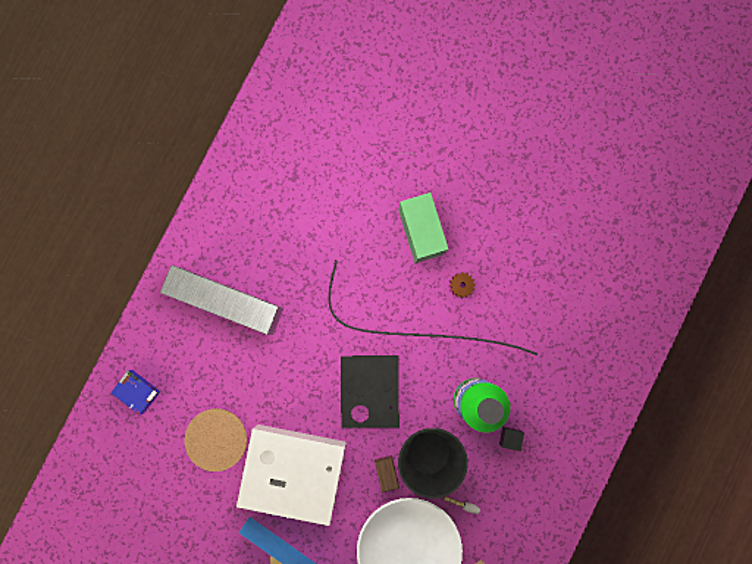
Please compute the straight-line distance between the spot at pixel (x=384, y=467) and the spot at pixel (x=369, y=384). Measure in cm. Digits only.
11.4
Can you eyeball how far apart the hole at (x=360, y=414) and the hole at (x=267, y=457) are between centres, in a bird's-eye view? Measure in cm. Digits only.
13.2
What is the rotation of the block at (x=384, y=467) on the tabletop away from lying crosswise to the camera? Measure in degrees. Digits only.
76
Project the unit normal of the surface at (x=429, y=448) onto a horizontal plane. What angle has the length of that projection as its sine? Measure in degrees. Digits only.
0
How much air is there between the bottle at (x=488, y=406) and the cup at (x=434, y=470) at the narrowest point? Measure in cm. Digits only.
2.2
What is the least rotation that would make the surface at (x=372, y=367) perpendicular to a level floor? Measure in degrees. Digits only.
90
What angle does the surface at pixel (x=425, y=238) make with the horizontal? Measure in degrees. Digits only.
0
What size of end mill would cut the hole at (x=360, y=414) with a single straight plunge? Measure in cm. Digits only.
2.4
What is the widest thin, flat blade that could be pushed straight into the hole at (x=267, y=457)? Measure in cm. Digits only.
1.9
